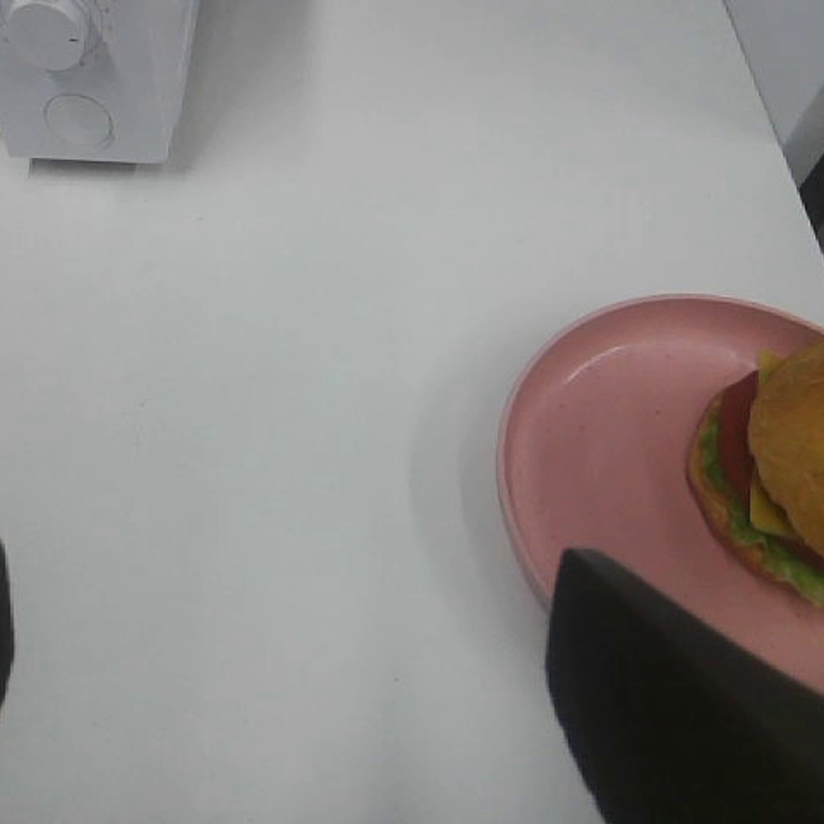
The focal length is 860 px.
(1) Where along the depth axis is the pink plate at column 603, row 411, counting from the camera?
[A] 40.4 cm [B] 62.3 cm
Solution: [A] 40.4 cm
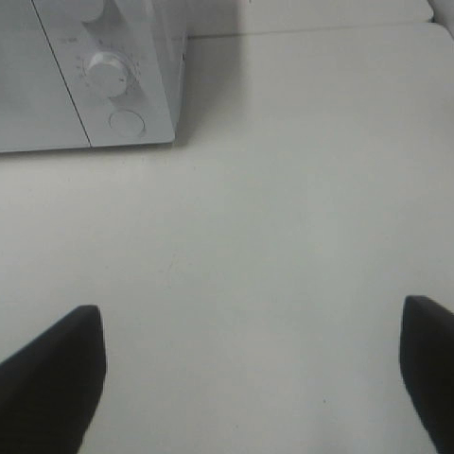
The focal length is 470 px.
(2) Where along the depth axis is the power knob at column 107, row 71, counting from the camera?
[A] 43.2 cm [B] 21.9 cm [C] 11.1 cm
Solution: [A] 43.2 cm
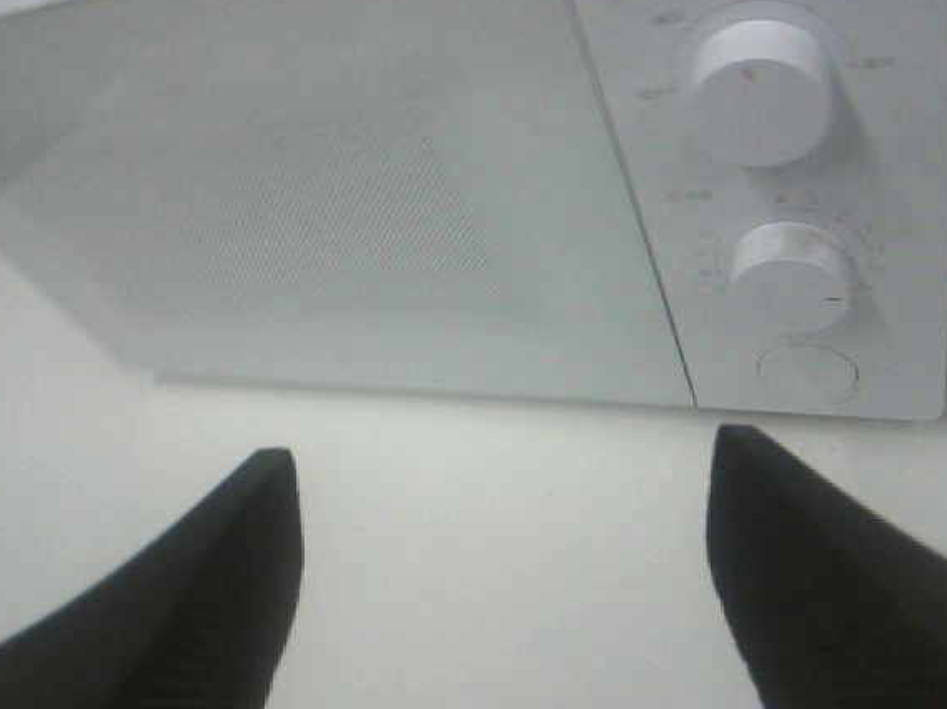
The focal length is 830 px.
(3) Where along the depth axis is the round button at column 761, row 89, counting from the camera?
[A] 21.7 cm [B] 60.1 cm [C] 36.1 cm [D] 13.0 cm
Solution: [A] 21.7 cm
